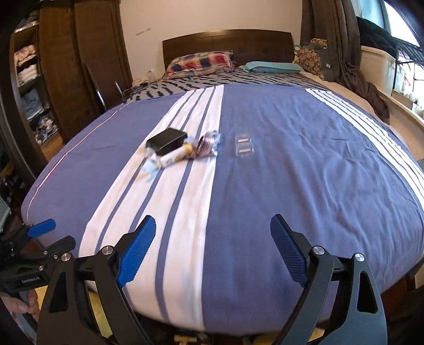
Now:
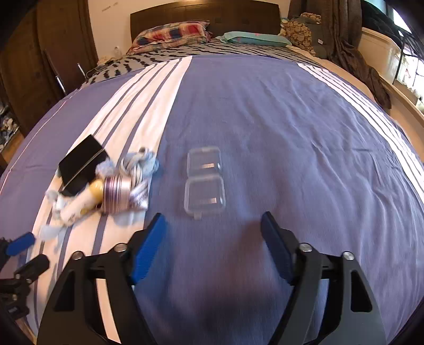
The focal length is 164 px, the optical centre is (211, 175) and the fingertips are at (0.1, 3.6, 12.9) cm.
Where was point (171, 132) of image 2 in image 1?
[224, 128]
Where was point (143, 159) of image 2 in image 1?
[216, 134]
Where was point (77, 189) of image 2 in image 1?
[166, 152]
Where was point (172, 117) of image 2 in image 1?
[222, 122]
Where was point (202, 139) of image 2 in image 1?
[241, 132]
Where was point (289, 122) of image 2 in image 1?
[287, 125]
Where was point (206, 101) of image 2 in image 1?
[240, 115]
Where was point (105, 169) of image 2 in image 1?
[190, 141]
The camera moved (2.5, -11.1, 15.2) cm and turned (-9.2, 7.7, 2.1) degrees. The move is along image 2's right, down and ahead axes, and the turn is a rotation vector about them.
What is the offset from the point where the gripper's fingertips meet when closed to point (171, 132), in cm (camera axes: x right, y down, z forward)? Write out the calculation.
Same point in image 1: (224, 128)
Lens distortion: small
With the camera's turn undone = (224, 128) rotated by (9.2, -7.7, -2.1) degrees = (200, 98)
Disparity in y = 98 - 132 = -34 px
Pixels from centre = 98 - 175 = -77 px
Depth = (focal length × move down - pixels from centre × move ahead) / disparity = (164 × (-11.1) - (-77) × 15.2) / (-34) = (-1820.4 - (-1170.4)) / (-34) = -650 / (-34) = 19.1 cm
Right of the camera ≈ -4.9 cm
Down from the camera ≈ -5.2 cm
Offset = (right, down, depth) - fingertips = (-4.9, -5.2, 19.1) - (0.1, 3.6, 12.9) = (-5.0, -8.8, 6.2) cm
Would closing now pinch that exact spot? no
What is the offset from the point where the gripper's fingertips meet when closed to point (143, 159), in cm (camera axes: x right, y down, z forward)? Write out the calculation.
Same point in image 1: (216, 134)
Lens distortion: small
With the camera's turn undone = (216, 134) rotated by (9.2, -7.7, -2.1) degrees = (191, 104)
Disparity in y = 104 - 159 = -55 px
Pixels from centre = 104 - 175 = -71 px
Depth = (focal length × move down - pixels from centre × move ahead) / disparity = (164 × (-11.1) - (-71) × 15.2) / (-55) = (-1820.4 - (-1079.2)) / (-55) = -741.2 / (-55) = 13.5 cm
Right of the camera ≈ -6.0 cm
Down from the camera ≈ -1.4 cm
Offset = (right, down, depth) - fingertips = (-6.0, -1.4, 13.5) - (0.1, 3.6, 12.9) = (-6.1, -5.0, 0.6) cm
Would closing now pinch that exact spot? no
